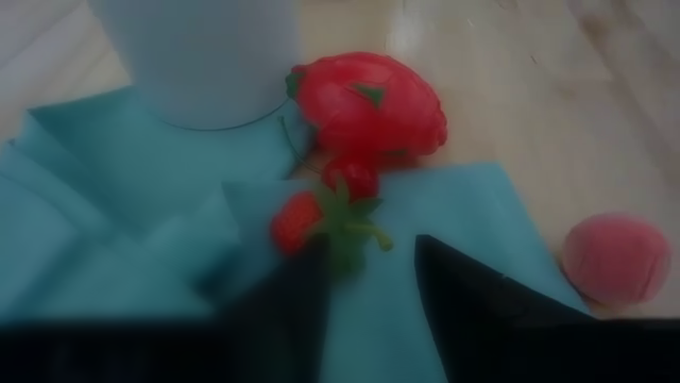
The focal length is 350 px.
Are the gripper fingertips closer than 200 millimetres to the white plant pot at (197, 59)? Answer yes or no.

yes

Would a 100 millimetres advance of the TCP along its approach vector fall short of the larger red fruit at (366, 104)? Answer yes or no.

no

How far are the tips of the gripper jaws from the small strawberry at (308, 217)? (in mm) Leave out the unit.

33

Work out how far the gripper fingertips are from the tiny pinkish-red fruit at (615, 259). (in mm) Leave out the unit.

86

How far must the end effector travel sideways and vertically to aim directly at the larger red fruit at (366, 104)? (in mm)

1 to the left, 42 up

